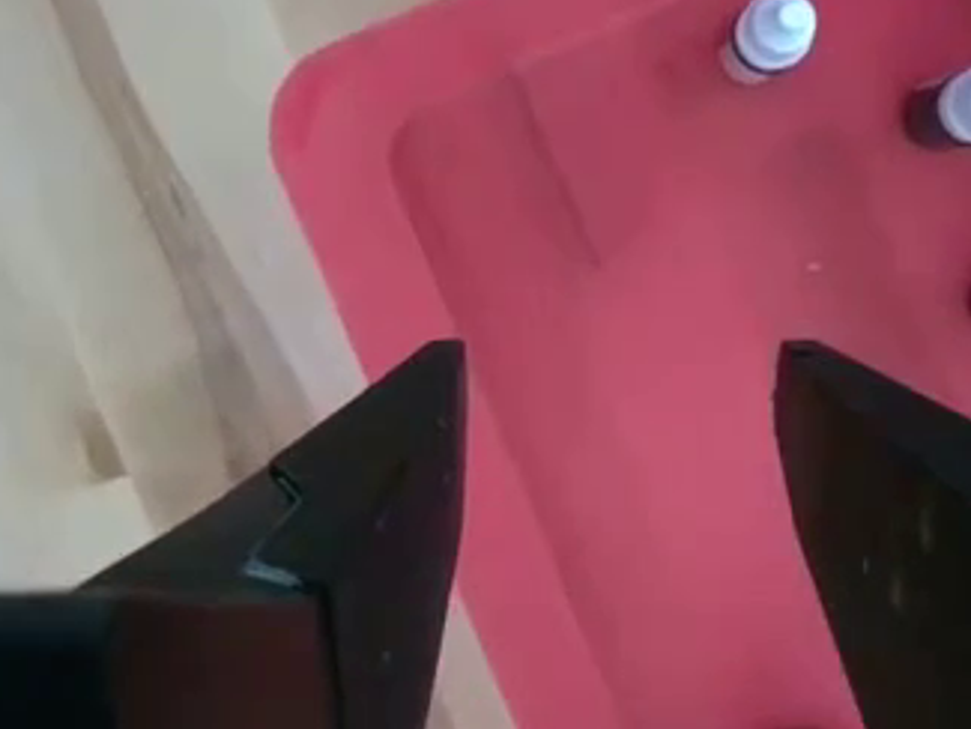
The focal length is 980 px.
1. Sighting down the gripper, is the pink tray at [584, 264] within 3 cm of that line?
No
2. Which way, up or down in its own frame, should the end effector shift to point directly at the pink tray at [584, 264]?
Down
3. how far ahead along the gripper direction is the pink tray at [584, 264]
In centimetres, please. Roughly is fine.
15 cm
